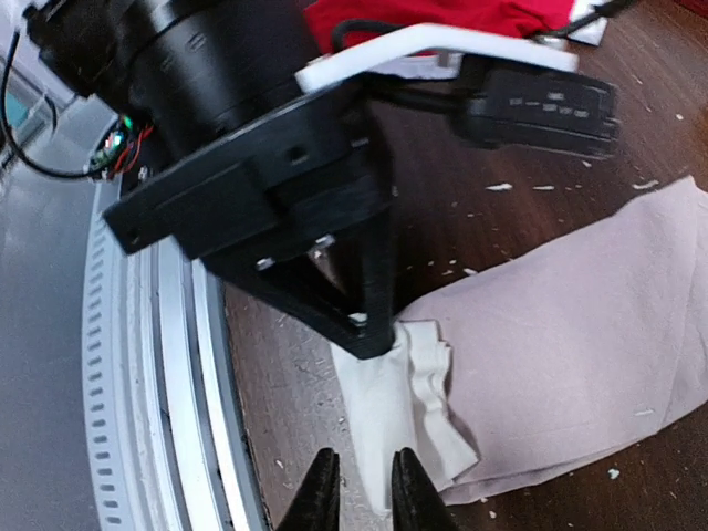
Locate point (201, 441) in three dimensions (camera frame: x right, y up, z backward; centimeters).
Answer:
(-8.4, -9.5, -17.3)

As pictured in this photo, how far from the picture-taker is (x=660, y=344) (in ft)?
0.39

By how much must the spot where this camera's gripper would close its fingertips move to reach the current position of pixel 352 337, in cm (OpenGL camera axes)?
(-0.4, 2.6, -5.1)

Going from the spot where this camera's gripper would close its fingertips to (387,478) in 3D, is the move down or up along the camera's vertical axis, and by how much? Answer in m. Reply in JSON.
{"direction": "down", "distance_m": 0.030}

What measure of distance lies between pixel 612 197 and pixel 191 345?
0.24m

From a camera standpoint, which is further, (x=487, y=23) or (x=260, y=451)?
(x=487, y=23)

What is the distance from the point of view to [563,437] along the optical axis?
0.12 metres

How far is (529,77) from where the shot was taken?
0.08m

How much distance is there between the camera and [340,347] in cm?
14.7

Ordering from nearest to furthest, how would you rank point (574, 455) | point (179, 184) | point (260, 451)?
1. point (179, 184)
2. point (574, 455)
3. point (260, 451)

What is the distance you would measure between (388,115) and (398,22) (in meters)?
0.08

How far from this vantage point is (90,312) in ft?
0.77

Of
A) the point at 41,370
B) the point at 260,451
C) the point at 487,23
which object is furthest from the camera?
the point at 41,370

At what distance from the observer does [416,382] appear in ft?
0.47

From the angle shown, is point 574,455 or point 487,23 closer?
point 574,455

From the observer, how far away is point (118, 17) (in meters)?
0.07

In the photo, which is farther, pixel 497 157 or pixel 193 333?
pixel 193 333

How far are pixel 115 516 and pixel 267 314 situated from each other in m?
0.17

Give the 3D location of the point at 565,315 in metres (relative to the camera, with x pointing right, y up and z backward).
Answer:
(0.086, -0.022, -0.139)

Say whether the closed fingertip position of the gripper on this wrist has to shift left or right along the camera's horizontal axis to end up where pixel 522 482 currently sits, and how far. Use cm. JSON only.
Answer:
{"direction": "right", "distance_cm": 6.4}

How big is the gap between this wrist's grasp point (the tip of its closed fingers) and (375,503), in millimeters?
55

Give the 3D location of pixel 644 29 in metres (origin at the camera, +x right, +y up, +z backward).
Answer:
(0.206, 0.169, -0.179)

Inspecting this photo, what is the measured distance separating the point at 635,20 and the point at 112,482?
0.48 m

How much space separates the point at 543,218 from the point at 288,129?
0.13m

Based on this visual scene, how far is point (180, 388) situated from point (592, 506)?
0.21 meters

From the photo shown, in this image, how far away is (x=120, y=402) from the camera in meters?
0.20

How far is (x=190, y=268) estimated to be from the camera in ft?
0.72
